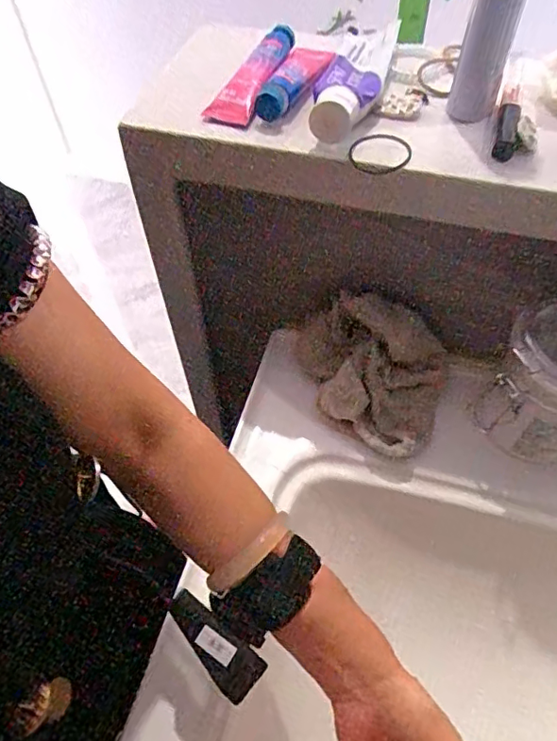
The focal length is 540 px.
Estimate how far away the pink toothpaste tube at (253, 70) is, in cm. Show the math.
Endpoints: (293, 30), (217, 123)
Real size ≈ 9.5 cm
Size in the image = √((293 - 217)² + (123 - 30)²) = 120 px
Distance from the camera = focal length · real size / size in the image = 540 · 9.5 / 120 = 42.8 cm
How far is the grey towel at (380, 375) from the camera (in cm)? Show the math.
Endpoints: (373, 293), (374, 451)
Real size ≈ 14.1 cm
Size in the image = √((374 - 373)² + (451 - 293)²) = 158 px
Distance from the camera = focal length · real size / size in the image = 540 · 14.1 / 158 = 48.2 cm
